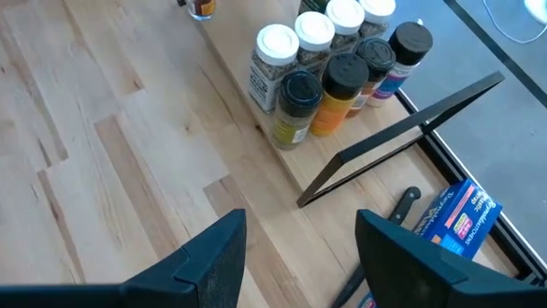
does the black-handled knife fall within 20 centimetres of gripper tips
Write 1 for yes and 0 for no. Answer: 0
How big is the gap between the gripper tips and the jar seen at (278, 42) (centimetres)? Answer: About 25.4 centimetres
